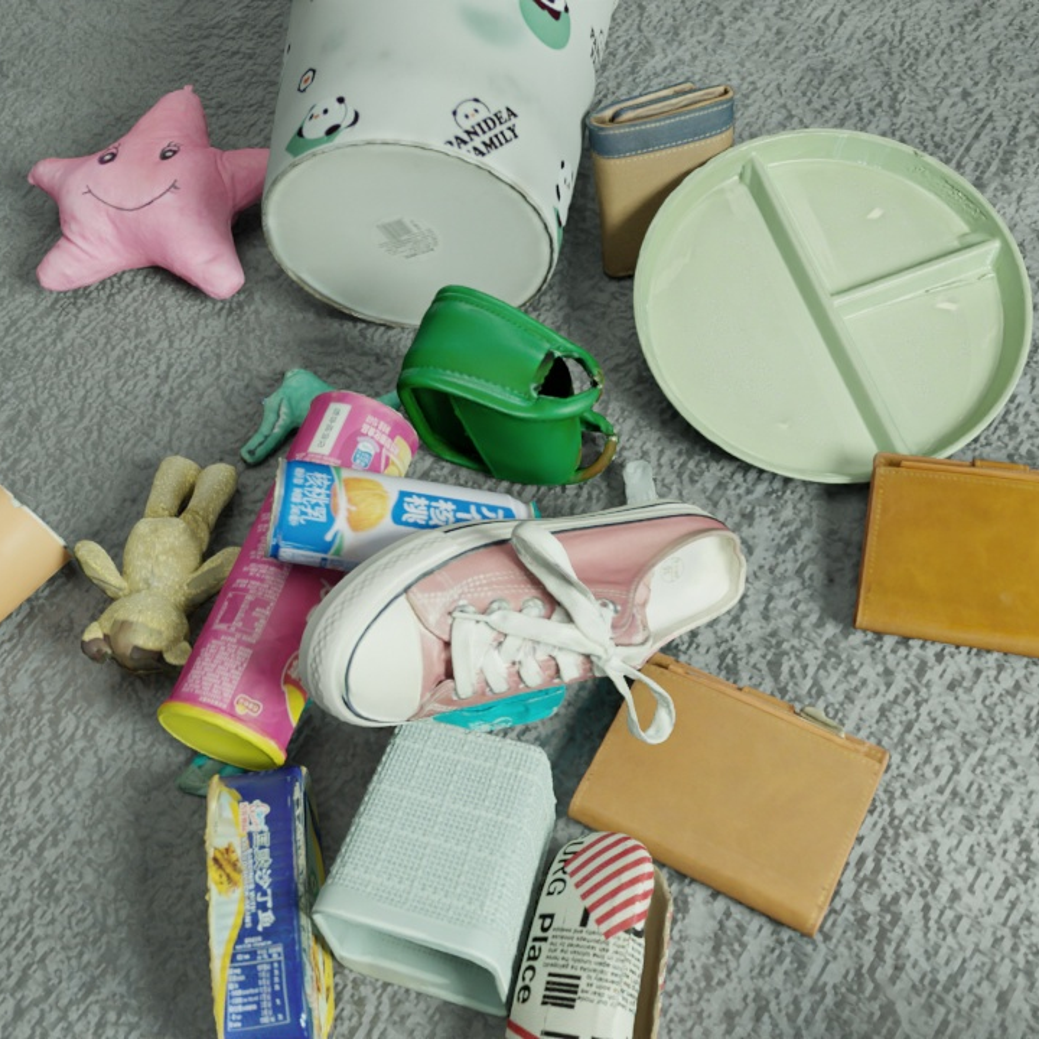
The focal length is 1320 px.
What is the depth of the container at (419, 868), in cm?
64.6
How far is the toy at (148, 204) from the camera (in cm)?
94.9
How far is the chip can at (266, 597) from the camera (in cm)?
73.7
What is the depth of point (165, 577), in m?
0.756
